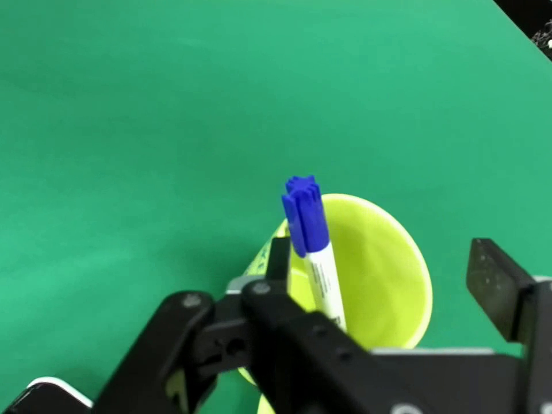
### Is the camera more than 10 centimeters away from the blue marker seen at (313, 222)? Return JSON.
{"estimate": true}

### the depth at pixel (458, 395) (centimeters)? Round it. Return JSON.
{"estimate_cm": 8}

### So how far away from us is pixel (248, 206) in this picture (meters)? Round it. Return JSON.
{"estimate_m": 0.31}

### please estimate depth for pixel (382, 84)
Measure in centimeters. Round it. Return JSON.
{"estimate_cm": 45}

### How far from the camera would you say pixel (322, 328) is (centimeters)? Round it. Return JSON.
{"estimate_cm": 9}

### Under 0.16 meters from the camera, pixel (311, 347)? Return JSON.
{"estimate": true}

